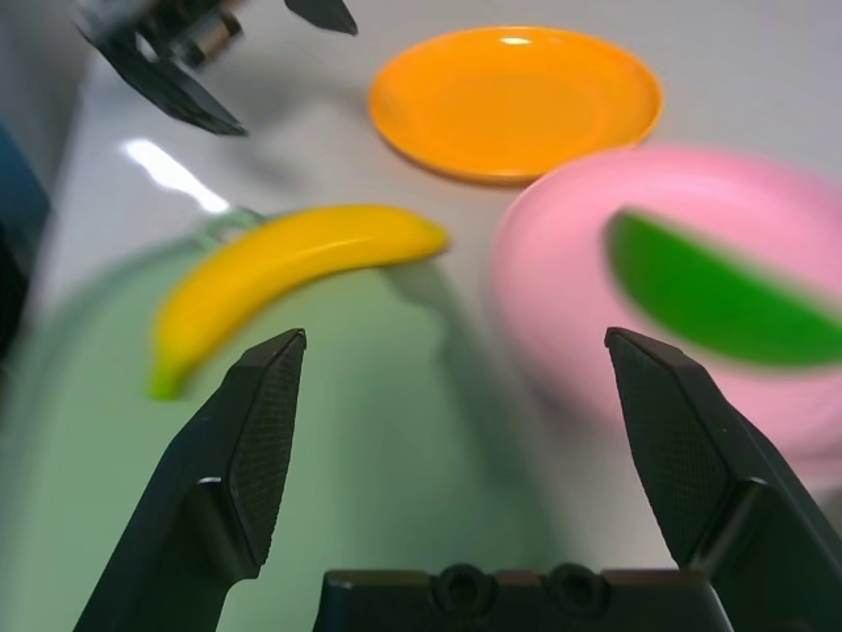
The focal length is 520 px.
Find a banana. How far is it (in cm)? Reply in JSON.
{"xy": [303, 246], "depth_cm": 26.1}
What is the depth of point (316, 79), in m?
0.440
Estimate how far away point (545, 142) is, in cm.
35.2
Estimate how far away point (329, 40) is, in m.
0.489
